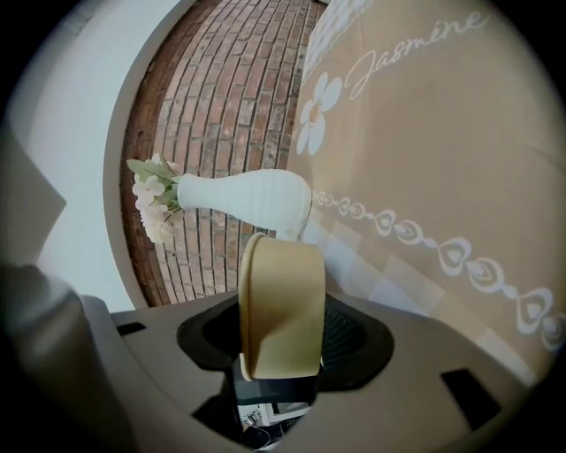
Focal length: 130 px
What's the distance from my viewpoint to the spot at 286,274? Give it in inches. Leave out the unit.
3.0
Of the vase at 243,203 and the container at 280,301, which is a longer way from the camera?
vase
Let me know the depth of the spot at 271,232. Give it in inches. Leave out the unit.
23.4
Which of the spot at 199,265 and the spot at 331,335 is at the greater distance from the camera?
spot at 199,265
The spot at 312,175 and the spot at 359,265: which of them is farther from the lens?
spot at 312,175
